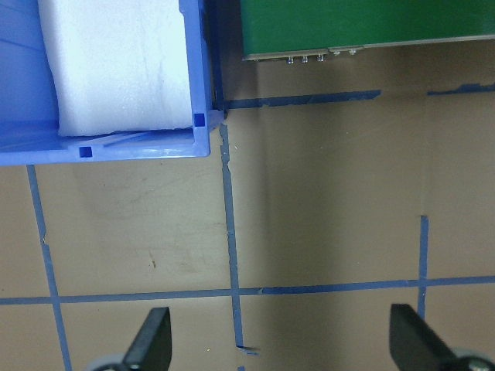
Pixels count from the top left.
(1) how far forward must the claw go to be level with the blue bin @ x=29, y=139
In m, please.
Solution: Approximately 0.204 m.
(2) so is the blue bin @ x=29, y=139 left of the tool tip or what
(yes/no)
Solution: Yes
